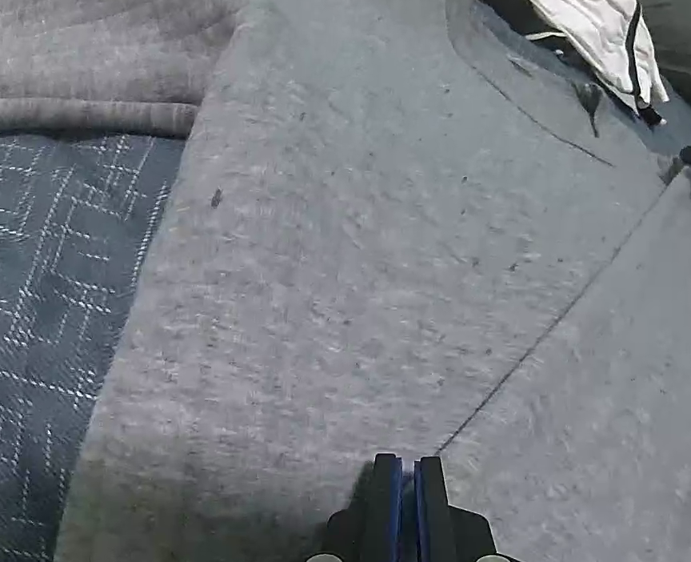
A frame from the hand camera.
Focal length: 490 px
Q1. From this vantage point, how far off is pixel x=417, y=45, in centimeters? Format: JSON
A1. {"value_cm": 25.5}

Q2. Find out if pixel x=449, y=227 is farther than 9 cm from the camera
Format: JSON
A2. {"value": true}

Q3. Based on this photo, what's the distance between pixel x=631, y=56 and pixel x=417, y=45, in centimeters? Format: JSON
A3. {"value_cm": 41.2}

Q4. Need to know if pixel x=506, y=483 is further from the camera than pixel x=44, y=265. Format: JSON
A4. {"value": true}

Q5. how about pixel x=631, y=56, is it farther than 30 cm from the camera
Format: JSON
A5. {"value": true}

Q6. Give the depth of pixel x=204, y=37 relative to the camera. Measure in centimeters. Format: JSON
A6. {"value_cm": 15.0}

